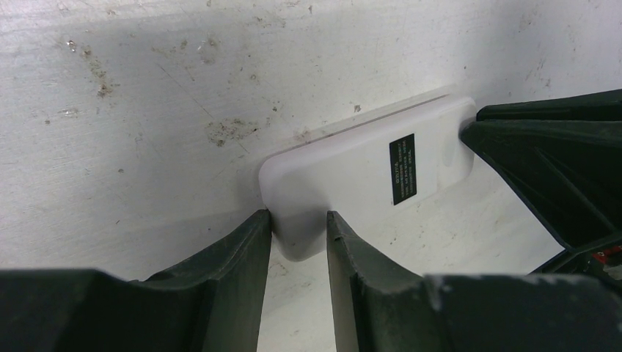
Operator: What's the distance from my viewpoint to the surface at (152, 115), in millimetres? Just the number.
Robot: 118
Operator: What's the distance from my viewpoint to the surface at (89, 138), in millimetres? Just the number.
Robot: 111
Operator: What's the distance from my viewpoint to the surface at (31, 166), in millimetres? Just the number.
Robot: 106
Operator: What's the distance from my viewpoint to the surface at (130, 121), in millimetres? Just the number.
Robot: 116
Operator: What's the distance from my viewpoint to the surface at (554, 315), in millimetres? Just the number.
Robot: 31
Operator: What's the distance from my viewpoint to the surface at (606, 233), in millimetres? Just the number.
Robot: 144
